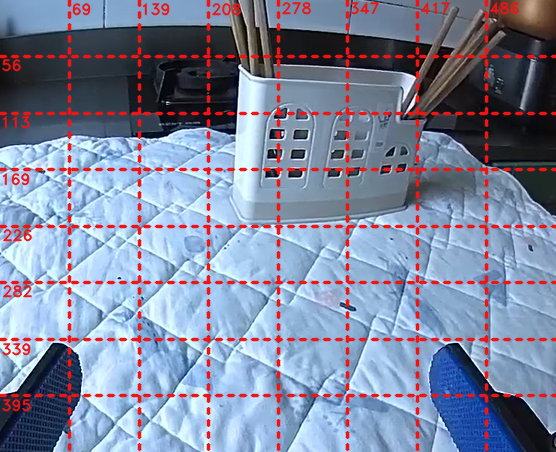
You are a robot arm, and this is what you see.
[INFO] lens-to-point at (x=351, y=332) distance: 32 cm
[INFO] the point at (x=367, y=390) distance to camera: 27 cm
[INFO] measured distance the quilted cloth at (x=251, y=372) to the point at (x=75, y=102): 74 cm
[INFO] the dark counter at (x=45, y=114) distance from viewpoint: 74 cm
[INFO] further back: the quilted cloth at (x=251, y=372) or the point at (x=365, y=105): the point at (x=365, y=105)
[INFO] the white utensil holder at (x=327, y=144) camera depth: 41 cm
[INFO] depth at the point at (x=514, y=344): 32 cm
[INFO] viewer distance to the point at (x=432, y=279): 39 cm
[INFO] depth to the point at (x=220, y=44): 107 cm
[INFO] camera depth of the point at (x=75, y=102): 82 cm
